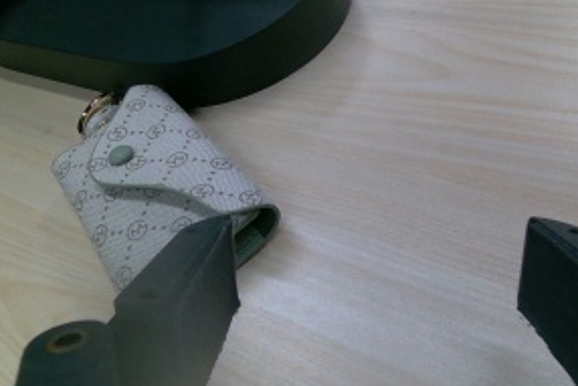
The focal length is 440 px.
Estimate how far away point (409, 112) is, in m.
0.20
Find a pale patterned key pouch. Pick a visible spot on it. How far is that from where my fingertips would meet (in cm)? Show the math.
Where the fingertips would meet: pixel (373, 241), depth ≈ 11.2 cm
Pale patterned key pouch: pixel (150, 180), depth ≈ 16.8 cm
Forward = object depth - fingertip depth = 16.8 - 11.2 = 5.6 cm
Right of the fingertips ≈ -8.1 cm
Down from the fingertips ≈ -2.0 cm
Distance = sqrt(forward^2 + right^2 + down^2) = sqrt(5.6^2 + (-8.1)^2 + (-2.0)^2) = 10.0 cm
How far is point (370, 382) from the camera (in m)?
0.14
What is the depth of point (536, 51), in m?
0.20
